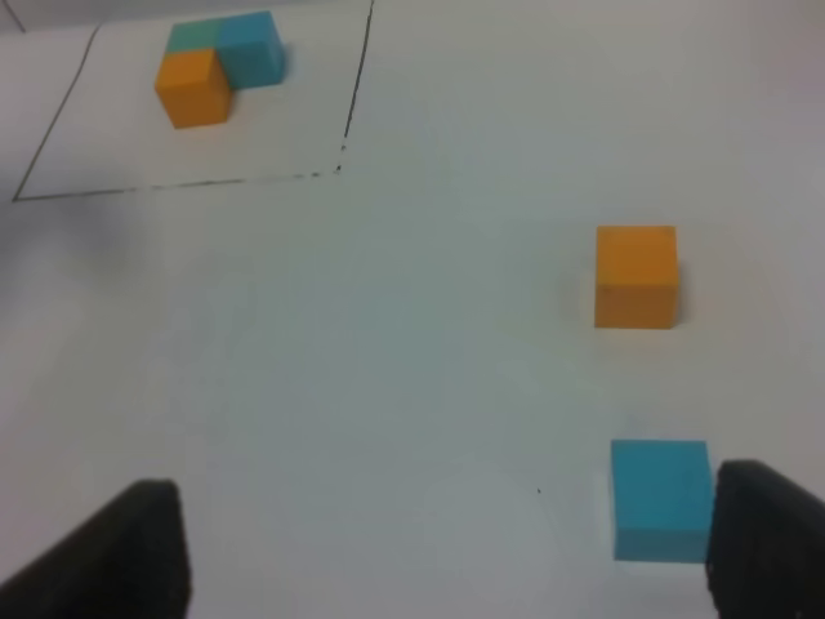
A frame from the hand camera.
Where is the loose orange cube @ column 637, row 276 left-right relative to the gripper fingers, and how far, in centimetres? right 11.1cm
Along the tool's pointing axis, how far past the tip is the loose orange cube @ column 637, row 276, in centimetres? approximately 25.0cm
